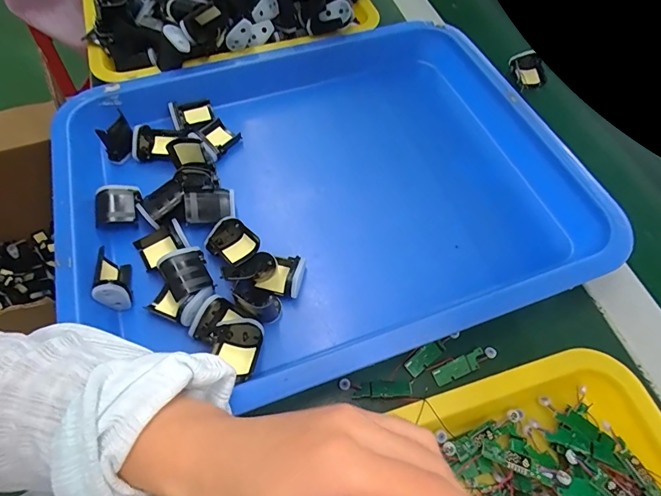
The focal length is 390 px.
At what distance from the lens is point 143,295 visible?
315 mm

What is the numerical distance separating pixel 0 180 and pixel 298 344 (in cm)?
99.0

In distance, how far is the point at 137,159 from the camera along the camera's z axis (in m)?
0.385

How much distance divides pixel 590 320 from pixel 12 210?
48.45 inches

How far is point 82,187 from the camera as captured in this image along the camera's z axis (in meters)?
0.338

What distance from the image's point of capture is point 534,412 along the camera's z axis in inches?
10.94

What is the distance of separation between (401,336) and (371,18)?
1.285 feet

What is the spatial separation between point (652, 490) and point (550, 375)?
3.32 inches

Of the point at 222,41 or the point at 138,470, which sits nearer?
the point at 138,470

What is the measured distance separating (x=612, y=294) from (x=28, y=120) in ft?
3.556

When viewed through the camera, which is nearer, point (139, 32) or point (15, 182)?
point (139, 32)

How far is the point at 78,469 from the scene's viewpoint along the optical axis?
0.168m

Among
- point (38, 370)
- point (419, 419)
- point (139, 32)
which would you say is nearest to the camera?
point (38, 370)

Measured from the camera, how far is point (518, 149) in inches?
14.96

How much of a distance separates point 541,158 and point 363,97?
0.643 ft

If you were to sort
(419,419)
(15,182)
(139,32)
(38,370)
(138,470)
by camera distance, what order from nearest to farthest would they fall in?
1. (138,470)
2. (38,370)
3. (419,419)
4. (139,32)
5. (15,182)

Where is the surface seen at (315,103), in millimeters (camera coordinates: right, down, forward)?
(-17, -161, 429)

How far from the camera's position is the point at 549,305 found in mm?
318

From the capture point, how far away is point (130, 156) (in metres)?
0.380

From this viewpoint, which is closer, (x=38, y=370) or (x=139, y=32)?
(x=38, y=370)

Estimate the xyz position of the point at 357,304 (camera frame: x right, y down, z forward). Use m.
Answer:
(0.023, 0.047, 0.322)

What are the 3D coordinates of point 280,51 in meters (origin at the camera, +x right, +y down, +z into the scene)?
(-0.054, -0.212, 0.415)

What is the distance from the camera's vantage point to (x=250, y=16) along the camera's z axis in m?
0.411
